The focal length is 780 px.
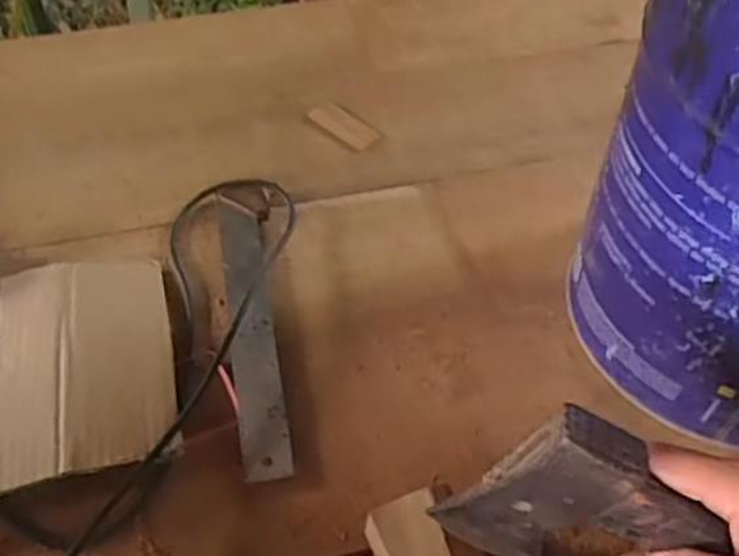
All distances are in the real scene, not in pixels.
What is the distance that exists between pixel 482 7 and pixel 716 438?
609 millimetres

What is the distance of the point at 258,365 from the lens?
2.043ft

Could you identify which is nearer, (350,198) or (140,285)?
(140,285)

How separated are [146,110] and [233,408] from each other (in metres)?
0.38

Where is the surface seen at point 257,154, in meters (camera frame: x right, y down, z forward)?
(-0.114, -0.126, 0.790)

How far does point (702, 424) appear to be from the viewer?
57.9 centimetres

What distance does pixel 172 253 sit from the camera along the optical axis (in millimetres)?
700

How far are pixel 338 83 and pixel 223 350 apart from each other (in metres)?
0.37

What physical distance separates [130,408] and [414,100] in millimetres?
472

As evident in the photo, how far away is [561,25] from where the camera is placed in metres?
0.94

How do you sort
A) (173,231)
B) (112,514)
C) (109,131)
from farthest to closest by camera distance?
(109,131)
(173,231)
(112,514)

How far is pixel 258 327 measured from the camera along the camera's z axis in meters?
0.64

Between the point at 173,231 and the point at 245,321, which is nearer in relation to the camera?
the point at 245,321

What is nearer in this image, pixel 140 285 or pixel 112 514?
pixel 112 514

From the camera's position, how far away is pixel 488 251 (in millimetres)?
718

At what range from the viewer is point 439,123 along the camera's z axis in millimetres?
836

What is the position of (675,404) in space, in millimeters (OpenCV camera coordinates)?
(229, 94, 580)

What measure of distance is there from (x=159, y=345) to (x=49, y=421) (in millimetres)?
101

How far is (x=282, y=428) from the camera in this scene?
0.59 metres

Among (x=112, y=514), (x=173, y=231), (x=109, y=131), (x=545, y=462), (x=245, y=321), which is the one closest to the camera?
(x=545, y=462)

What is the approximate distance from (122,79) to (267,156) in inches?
7.77

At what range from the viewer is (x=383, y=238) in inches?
28.26

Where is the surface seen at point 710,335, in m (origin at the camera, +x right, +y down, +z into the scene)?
(0.226, 0.038, 0.513)
